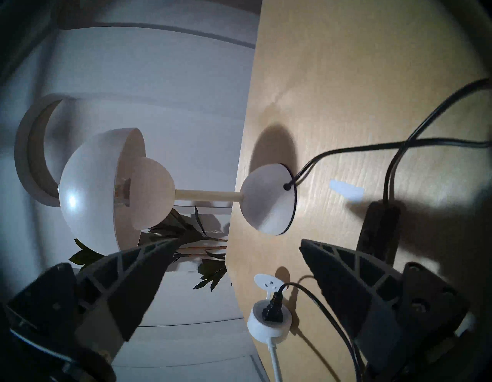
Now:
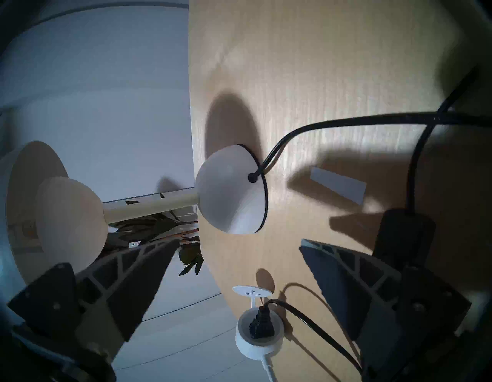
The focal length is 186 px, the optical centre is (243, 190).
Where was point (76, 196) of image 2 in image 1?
[160, 174]
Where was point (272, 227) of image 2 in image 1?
[296, 228]
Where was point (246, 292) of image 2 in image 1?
[265, 283]
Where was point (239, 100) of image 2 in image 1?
[285, 131]
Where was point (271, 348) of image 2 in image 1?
[278, 332]
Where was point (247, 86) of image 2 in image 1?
[293, 121]
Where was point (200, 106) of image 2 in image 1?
[252, 133]
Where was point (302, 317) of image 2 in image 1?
[309, 294]
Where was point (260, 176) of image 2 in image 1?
[292, 186]
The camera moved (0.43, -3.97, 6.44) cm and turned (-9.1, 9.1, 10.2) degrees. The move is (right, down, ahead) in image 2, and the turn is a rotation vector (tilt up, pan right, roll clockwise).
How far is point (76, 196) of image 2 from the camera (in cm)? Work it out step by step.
Match in image 1: (160, 174)
Lens distortion: too large to triangulate
Estimated depth ≈ 15.2 cm
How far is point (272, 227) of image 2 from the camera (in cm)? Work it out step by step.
Match in image 1: (296, 228)
Lens distortion: small
With the camera's turn undone = (296, 228) rotated by (9.1, -9.1, -10.2) degrees = (268, 190)
Disparity in y = 190 − 227 = -37 px
Pixels from centre = 190 − 190 = 0 px
Depth = (focal length × move down − pixels from centre × move ahead) ÷ disparity = (186 × (-3.97) − 0 × 6.44) ÷ (-37) = (-738.42 − 0) ÷ (-37) = -738.42 ÷ (-37) = 20.0 cm
